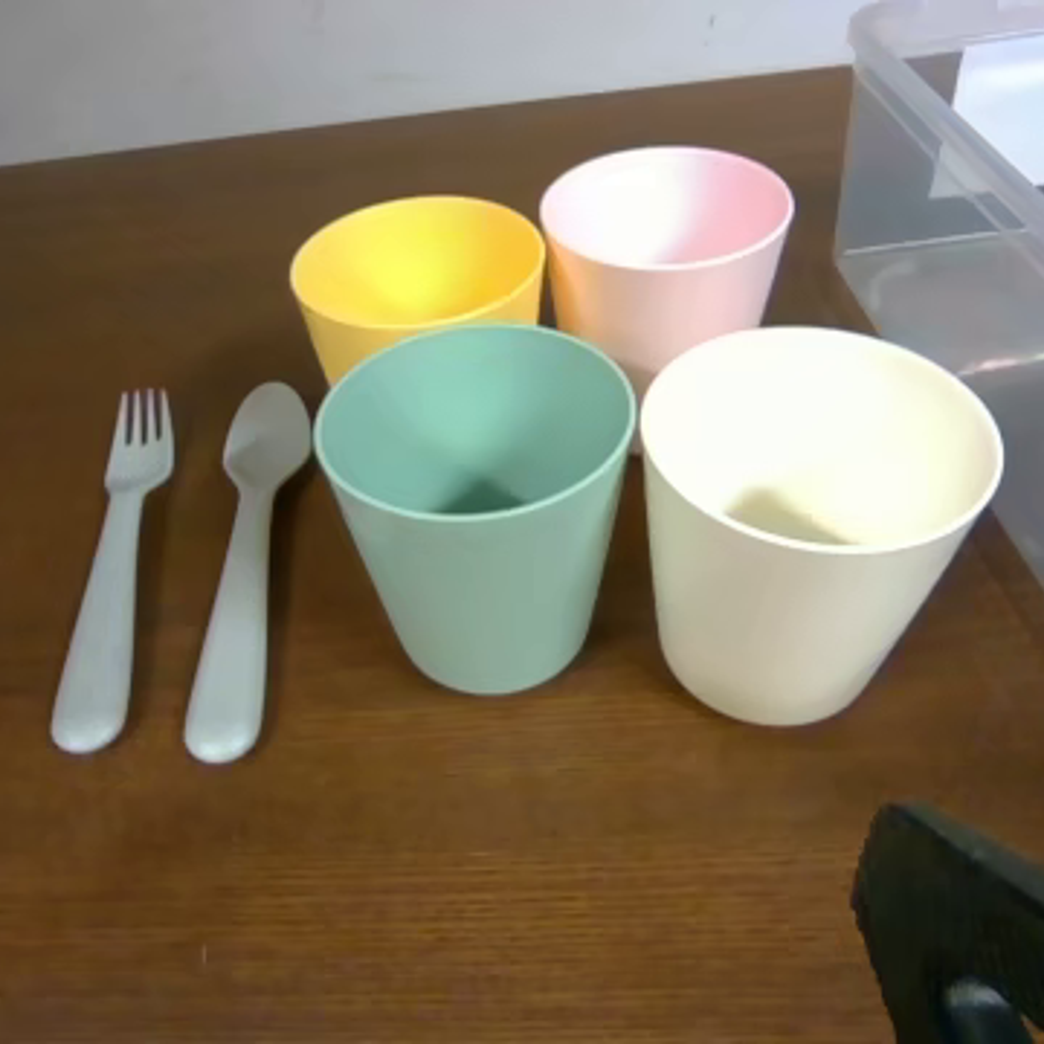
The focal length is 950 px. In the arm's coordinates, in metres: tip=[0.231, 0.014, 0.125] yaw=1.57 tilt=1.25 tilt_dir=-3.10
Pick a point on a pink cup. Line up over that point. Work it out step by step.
Pink cup: pixel (665, 218)
Where the gripper would land: below the picture
Error right in the picture ≈ 0.074 m
Error up in the picture ≈ 0.259 m
Picture right, in the arm's axes = (cos(yaw), sin(yaw)) = (cos(1.57), sin(1.57)) = (0.001, 1.000)
Picture up, in the arm's axes = (-sin(yaw), cos(yaw)) = (-1.000, 0.001)
Move = error right × picture right + error up × picture up = 0.074 × (0.001, 1.000) + 0.259 × (-1.000, 0.001) = (-0.259, 0.074) m
Goal = tip + move = (0.231, 0.014) + (-0.259, 0.074) = (-0.028, 0.088) m
Length of the move = √((-0.259)² + 0.074²) = 0.269 m
Lined up before moving (within 0.02 m)? 0.269 ≥ 0.02, so no
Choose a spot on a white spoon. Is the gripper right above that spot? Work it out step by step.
White spoon: pixel (265, 448)
Where the gripper would land: below the picture
Error right in the picture ≈ -0.075 m
Error up in the picture ≈ 0.227 m
Picture right, in the arm's axes = (cos(yaw), sin(yaw)) = (cos(1.57), sin(1.57)) = (0.001, 1.000)
Picture up, in the arm's axes = (-sin(yaw), cos(yaw)) = (-1.000, 0.001)
Move = error right × picture right + error up × picture up = -0.075 × (0.001, 1.000) + 0.227 × (-1.000, 0.001) = (-0.227, -0.075) m
Goal = tip + move = (0.231, 0.014) + (-0.227, -0.075) = (0.004, -0.061) m
Length of the move = √((-0.227)² + (-0.075)²) = 0.239 m
Lined up (within 0.02 m)? 0.239 ≥ 0.02, so no
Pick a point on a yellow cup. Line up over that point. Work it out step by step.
Yellow cup: pixel (427, 262)
Where the gripper would land: below the picture
Error right in the picture ≈ -0.007 m
Error up in the picture ≈ 0.246 m
Picture right, in the arm's axes = (cos(yaw), sin(yaw)) = (cos(1.57), sin(1.57)) = (0.001, 1.000)
Picture up, in the arm's axes = (-sin(yaw), cos(yaw)) = (-1.000, 0.001)
Move = error right × picture right + error up × picture up = -0.007 × (0.001, 1.000) + 0.246 × (-1.000, 0.001) = (-0.246, -0.007) m
Goal = tip + move = (0.231, 0.014) + (-0.246, -0.007) = (-0.015, 0.007) m
Length of the move = √((-0.246)² + (-0.007)²) = 0.246 m
Lined up before moving (within 0.02 m)? 0.246 ≥ 0.02, so no
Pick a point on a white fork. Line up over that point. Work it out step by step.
White fork: pixel (91, 691)
Where the gripper would land: below the picture
Error right in the picture ≈ -0.116 m
Error up in the picture ≈ 0.123 m
Picture right, in the arm's axes = (cos(yaw), sin(yaw)) = (cos(1.57), sin(1.57)) = (0.001, 1.000)
Picture up, in the arm's axes = (-sin(yaw), cos(yaw)) = (-1.000, 0.001)
Move = error right × picture right + error up × picture up = -0.116 × (0.001, 1.000) + 0.123 × (-1.000, 0.001) = (-0.123, -0.116) m
Goal = tip + move = (0.231, 0.014) + (-0.123, -0.116) = (0.108, -0.102) m
Length of the move = √((-0.123)² + (-0.116)²) = 0.169 m
Lined up before moving (within 0.02 m)? 0.169 ≥ 0.02, so no
